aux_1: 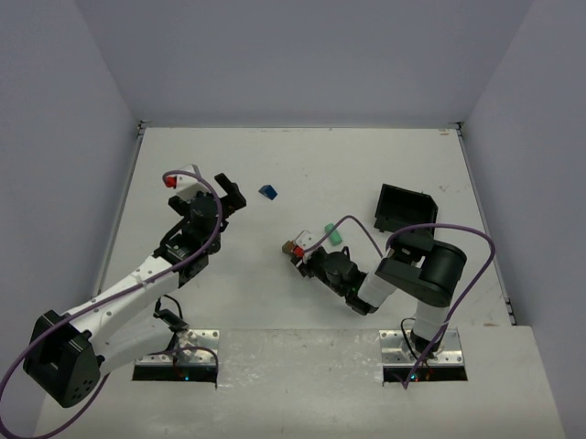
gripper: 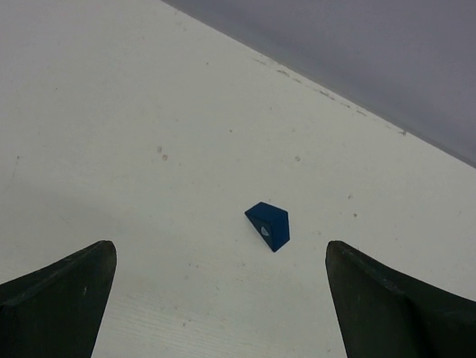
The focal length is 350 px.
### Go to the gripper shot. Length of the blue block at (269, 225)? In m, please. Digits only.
0.055

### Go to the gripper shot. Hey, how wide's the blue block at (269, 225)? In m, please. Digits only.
0.038

